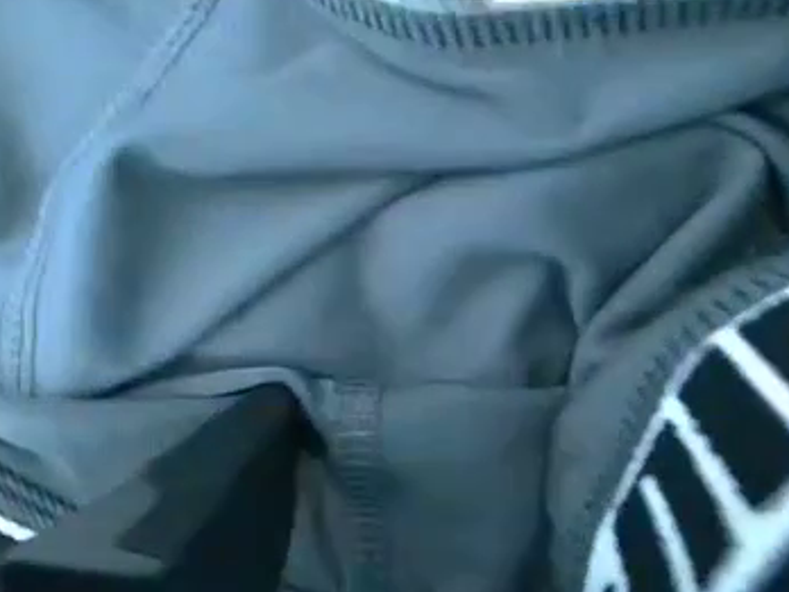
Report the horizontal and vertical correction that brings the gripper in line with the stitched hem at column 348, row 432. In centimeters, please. left: 1.6; down: 0.2
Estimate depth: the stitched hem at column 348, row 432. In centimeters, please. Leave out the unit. 10.9
